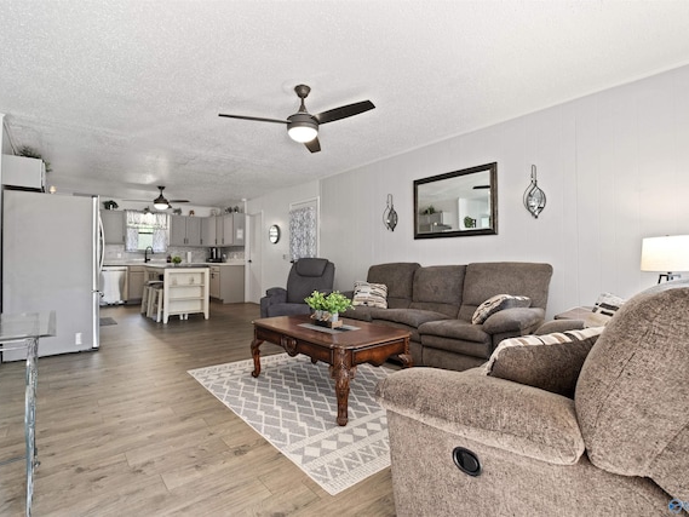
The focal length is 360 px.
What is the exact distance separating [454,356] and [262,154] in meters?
3.54

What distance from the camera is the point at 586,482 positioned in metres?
0.90

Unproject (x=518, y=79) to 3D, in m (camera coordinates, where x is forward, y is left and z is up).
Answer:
(2.91, -1.39, 1.43)

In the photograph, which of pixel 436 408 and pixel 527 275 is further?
pixel 527 275

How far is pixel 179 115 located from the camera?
3.50 m

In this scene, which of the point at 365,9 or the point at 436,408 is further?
the point at 365,9

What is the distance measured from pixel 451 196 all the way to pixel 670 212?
6.29 feet

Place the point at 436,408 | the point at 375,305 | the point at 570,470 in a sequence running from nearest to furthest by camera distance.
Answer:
the point at 570,470 → the point at 436,408 → the point at 375,305

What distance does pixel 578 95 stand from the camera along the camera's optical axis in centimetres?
320

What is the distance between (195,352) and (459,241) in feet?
10.7

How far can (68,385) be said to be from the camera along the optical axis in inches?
114

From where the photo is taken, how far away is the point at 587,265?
10.4 feet

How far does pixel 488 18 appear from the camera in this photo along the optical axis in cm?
215

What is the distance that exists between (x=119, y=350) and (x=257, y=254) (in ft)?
14.0

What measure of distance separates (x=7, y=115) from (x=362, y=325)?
13.3ft

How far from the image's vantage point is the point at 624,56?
260 cm

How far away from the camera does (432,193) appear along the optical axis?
4.41m

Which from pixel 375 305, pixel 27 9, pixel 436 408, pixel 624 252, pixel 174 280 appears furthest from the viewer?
pixel 174 280

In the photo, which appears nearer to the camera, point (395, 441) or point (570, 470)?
point (570, 470)

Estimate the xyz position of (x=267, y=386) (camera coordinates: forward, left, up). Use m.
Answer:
(2.93, 0.64, -1.06)

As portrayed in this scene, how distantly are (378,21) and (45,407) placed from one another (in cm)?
341

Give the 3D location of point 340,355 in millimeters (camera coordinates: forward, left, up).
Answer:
(2331, 28, -633)

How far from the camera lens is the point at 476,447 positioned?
106 centimetres
